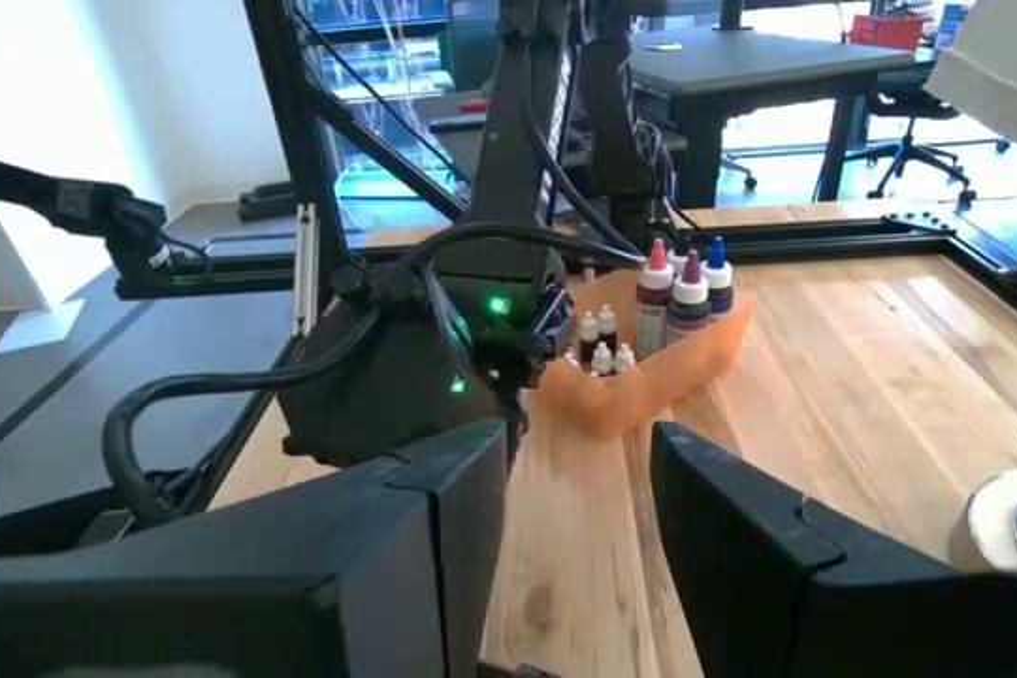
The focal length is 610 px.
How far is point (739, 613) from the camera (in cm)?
7.2
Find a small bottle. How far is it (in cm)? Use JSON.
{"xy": [690, 292], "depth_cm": 49.1}
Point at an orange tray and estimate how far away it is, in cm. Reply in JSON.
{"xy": [611, 403], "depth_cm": 47.0}
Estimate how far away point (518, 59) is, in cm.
35.2
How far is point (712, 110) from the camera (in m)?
0.965
